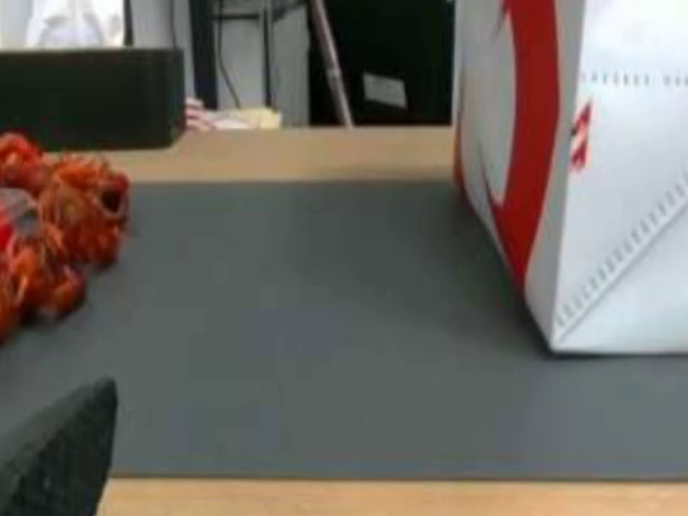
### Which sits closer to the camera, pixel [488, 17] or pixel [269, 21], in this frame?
Pixel [488, 17]

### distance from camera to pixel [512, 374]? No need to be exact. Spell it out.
Thirty-four centimetres

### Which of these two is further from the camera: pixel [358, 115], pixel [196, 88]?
Pixel [358, 115]

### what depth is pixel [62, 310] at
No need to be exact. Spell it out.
Forty centimetres

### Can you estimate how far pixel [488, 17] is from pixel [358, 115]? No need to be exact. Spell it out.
Two hundred fifty-eight centimetres

